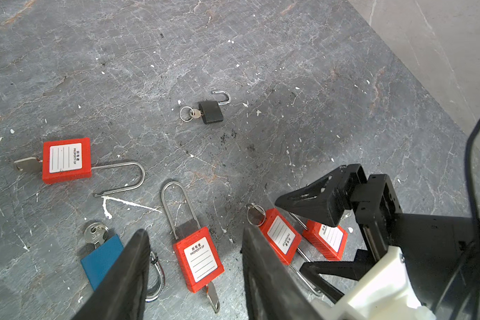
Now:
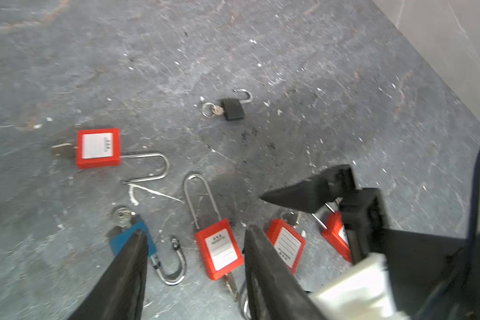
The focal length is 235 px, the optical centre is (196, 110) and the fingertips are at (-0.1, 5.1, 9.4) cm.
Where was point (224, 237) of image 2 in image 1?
[203, 246]
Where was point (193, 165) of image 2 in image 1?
[171, 172]
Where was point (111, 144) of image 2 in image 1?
[80, 155]
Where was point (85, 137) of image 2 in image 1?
[52, 149]
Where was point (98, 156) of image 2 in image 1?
[67, 169]
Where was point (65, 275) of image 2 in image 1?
[31, 301]
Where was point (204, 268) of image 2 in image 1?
[183, 280]
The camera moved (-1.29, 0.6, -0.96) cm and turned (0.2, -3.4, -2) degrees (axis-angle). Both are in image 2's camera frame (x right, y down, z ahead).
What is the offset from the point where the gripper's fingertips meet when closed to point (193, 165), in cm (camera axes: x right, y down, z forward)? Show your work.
Same point in image 1: (171, 172)
Lens distortion: small
With the camera's turn undone = (171, 172) rotated by (-0.2, 3.4, 2) degrees = (183, 172)
Shift in x = 183 - 193 = -10 px
Pixels from centre = 183 - 196 = -13 px
Depth = (focal length * move right - pixels from centre * move ahead) / shift = (235 * (-1.29) - (-13) * (-0.96)) / (-10) = (-303.15 - 12.48) / (-10) = -315.63 / (-10) = 31.6 cm
Right of the camera: about -0.4 cm
Down from the camera: about 6.9 cm
From the fingertips = (right, down, depth) - fingertips = (-0.4, 6.9, 31.6) - (-0.1, 5.1, 9.4) = (-0.3, 1.8, 22.2) cm
Between the fingers? no
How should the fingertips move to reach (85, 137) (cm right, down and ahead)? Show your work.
Same point in image 1: (52, 149)
Lens distortion: small
With the camera's turn undone = (52, 149) rotated by (-0.2, 3.4, 2) degrees = (69, 144)
Shift in x = 69 - 85 = -16 px
Pixels from centre = 69 - 196 = -127 px
Depth = (focal length * move right - pixels from centre * move ahead) / shift = (235 * (-1.29) - (-127) * (-0.96)) / (-16) = (-303.15 - 121.92) / (-16) = -425.07 / (-16) = 26.6 cm
Right of the camera: about -12.6 cm
Down from the camera: about 2.9 cm
From the fingertips = (right, down, depth) - fingertips = (-12.6, 2.9, 26.6) - (-0.1, 5.1, 9.4) = (-12.5, -2.2, 17.2) cm
Between the fingers? no
